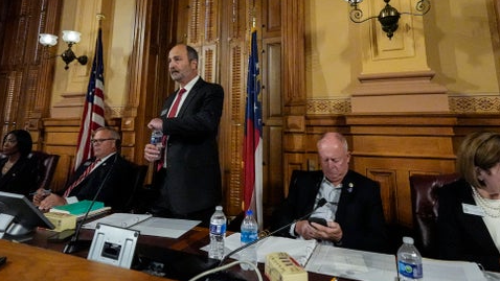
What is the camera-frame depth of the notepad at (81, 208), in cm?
164.5
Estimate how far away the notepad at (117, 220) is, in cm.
154.9
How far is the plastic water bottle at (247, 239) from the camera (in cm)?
122.2
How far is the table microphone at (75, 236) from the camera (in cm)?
111.8
